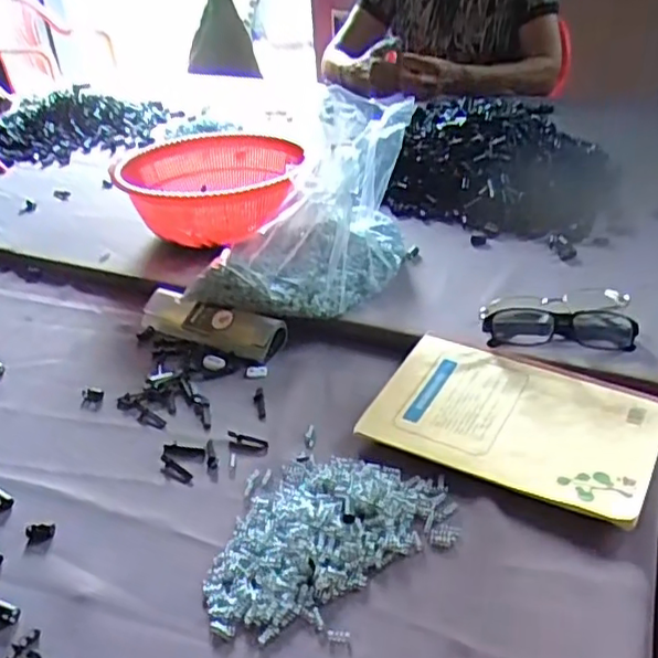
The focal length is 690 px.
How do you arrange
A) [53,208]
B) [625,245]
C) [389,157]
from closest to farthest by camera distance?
[389,157], [625,245], [53,208]

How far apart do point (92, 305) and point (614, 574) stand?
23.40 inches

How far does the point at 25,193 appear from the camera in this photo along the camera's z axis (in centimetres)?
108.0

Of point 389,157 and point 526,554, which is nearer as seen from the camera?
point 526,554

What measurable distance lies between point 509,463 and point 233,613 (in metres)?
0.220

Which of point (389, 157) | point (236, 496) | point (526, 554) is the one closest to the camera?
point (526, 554)

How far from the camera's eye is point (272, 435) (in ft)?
1.845

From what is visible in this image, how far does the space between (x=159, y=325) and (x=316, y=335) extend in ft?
0.548

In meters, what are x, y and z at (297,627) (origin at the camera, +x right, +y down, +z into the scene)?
(-0.019, 0.177, 0.412)

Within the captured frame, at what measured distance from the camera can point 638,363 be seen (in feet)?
1.920

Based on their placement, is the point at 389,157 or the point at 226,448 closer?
the point at 226,448

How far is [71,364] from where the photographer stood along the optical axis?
67.5 centimetres

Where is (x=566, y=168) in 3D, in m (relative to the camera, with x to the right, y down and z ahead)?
(0.321, -0.217, 0.938)

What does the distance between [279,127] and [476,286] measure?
0.896 m

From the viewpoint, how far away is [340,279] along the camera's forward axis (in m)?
0.703

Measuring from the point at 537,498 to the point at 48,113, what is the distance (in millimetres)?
1285

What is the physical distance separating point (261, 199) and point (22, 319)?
294 mm

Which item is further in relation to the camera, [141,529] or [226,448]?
[226,448]

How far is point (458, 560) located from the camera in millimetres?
452

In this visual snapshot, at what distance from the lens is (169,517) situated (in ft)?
1.633

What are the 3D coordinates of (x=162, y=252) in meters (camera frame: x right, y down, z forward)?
(-0.199, -0.092, 0.831)

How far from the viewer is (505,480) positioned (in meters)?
0.491

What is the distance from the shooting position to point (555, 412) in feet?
1.783
